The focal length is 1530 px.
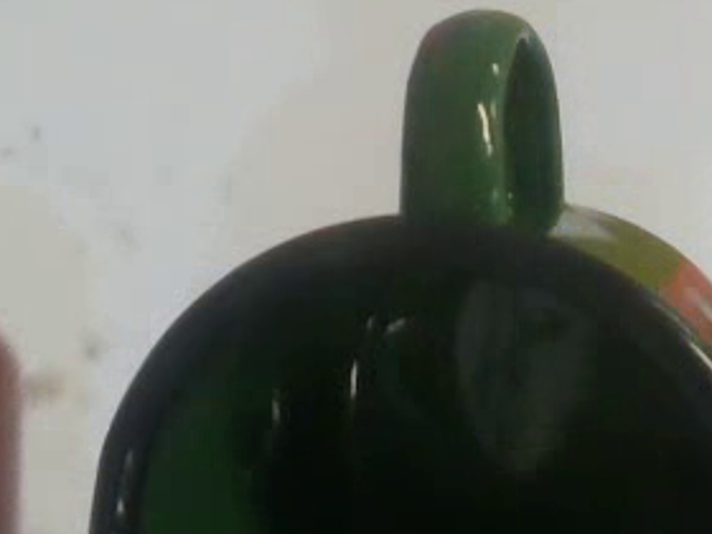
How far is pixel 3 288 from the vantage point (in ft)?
1.558

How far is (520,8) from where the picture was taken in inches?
22.70

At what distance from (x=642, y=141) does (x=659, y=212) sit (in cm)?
3.0

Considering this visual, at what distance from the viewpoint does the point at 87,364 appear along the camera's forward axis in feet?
1.540

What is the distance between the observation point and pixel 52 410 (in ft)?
1.508

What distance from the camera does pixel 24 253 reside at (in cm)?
48.3

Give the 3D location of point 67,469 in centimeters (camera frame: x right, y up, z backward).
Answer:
(-8.3, -5.8, -45.3)

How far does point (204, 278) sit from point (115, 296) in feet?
0.095

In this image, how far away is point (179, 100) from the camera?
52.2cm

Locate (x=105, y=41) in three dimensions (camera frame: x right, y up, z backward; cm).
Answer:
(-8.4, 7.6, -52.7)

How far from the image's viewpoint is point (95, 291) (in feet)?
1.579

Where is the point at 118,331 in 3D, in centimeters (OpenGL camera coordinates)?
(-7.2, -2.0, -47.7)

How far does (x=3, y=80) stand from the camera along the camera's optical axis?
0.511 metres

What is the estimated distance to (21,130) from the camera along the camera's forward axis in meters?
0.503
